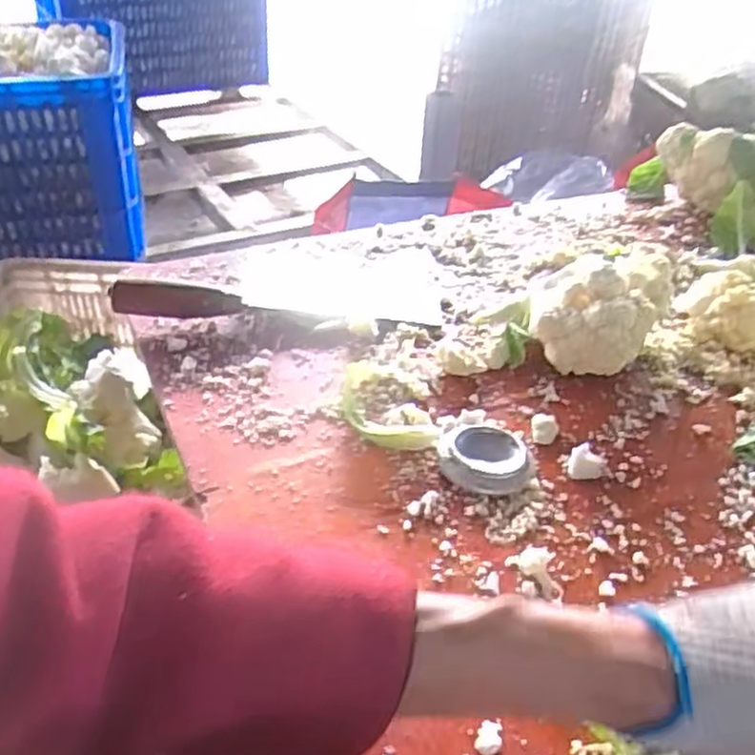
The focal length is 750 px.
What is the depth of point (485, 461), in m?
0.474
